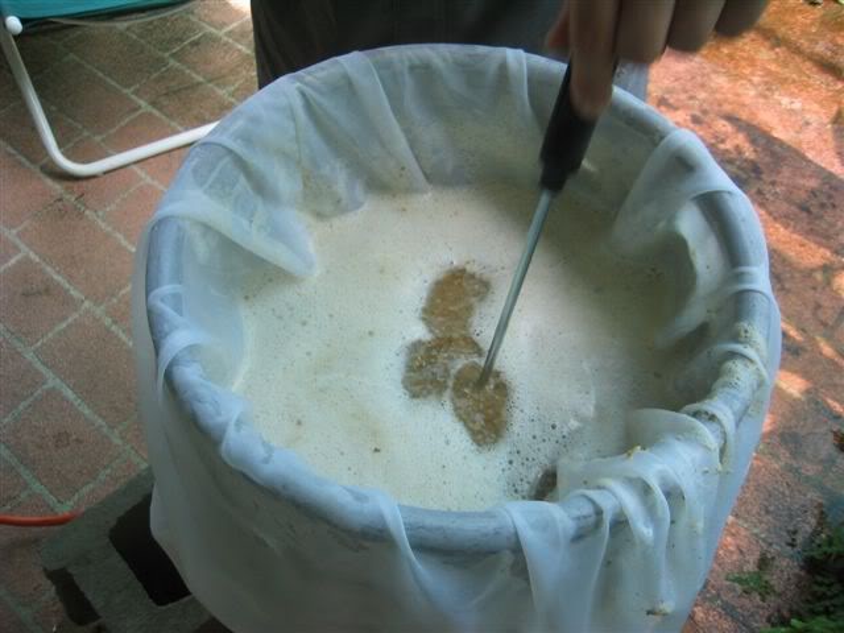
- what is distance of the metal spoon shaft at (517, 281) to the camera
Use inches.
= 34.8
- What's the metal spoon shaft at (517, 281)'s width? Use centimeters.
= 0.7
